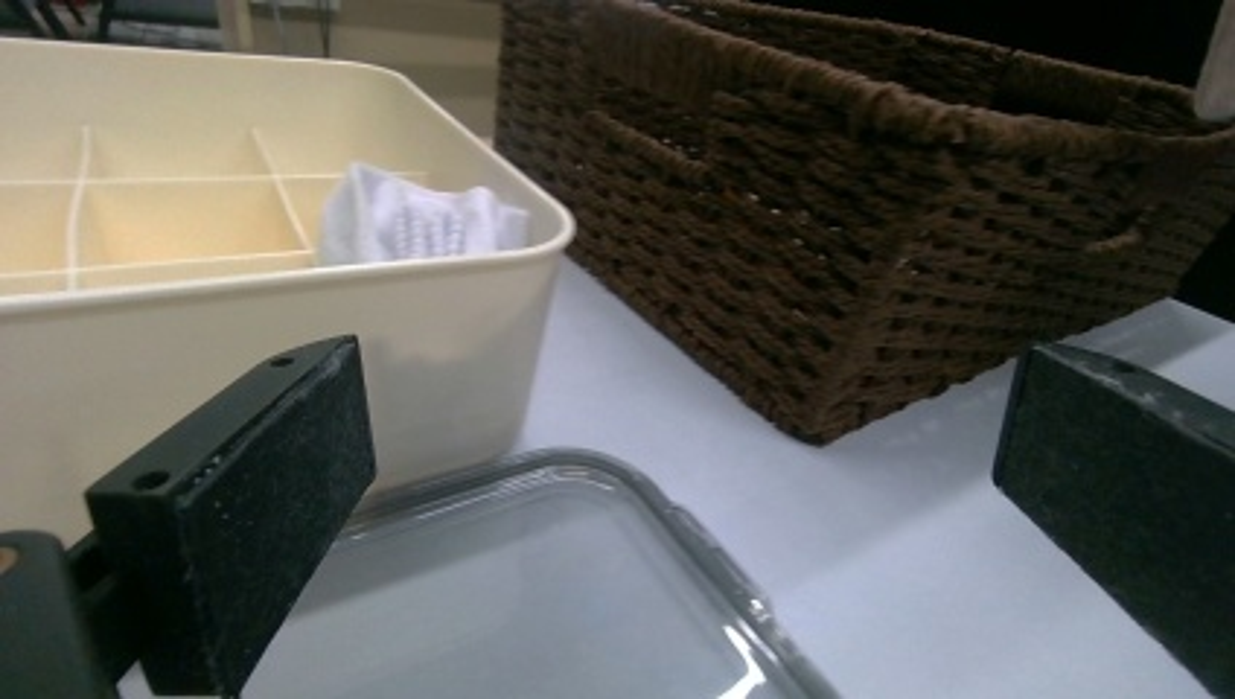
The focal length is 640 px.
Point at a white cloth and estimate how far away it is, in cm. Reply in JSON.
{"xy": [391, 219], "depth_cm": 18.8}
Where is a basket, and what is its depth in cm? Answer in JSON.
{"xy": [878, 196], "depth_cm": 18.6}
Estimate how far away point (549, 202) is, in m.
0.18
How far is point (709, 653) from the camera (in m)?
0.16
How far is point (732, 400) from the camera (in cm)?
25.0
